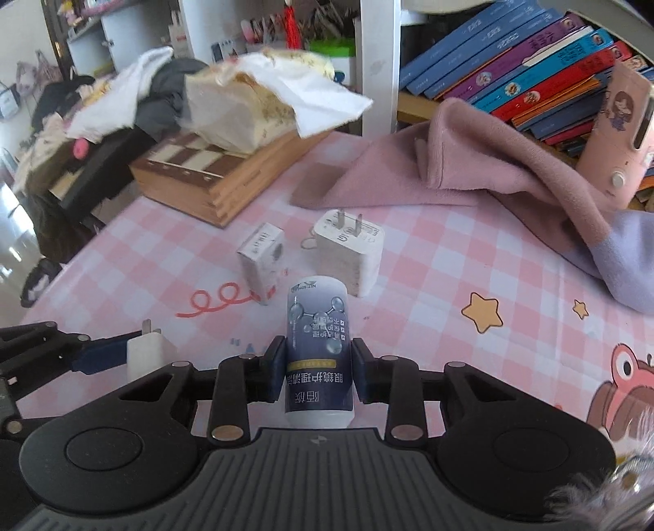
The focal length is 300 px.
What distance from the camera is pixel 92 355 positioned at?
13.0 cm

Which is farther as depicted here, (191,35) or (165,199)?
(191,35)

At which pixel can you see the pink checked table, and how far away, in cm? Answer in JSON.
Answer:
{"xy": [450, 286], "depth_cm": 22.2}

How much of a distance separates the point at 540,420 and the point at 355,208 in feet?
0.81

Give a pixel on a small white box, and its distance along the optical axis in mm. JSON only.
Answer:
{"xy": [262, 255], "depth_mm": 184}

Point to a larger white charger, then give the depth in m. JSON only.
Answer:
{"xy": [349, 253], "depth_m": 0.191}

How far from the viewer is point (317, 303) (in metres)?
0.13

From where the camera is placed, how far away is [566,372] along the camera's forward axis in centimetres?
16.6

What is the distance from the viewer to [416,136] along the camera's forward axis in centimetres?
29.4

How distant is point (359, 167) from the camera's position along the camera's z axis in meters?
0.25

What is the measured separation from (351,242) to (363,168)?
0.321 feet

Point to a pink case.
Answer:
(621,143)

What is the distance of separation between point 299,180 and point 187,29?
463 millimetres

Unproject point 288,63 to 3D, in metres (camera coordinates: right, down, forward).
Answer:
(-0.023, -0.179, 0.218)

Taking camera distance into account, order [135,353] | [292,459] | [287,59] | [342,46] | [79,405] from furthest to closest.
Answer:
[342,46] → [287,59] → [79,405] → [135,353] → [292,459]

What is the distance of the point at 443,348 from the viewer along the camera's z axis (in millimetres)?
193

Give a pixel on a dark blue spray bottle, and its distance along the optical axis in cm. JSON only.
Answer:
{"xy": [319, 347], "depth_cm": 12.2}

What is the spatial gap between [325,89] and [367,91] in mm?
124

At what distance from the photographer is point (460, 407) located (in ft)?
0.21

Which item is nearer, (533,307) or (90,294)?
(533,307)

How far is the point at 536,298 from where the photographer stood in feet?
0.68

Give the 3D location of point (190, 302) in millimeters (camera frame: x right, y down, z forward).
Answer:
(-99, 24, 228)
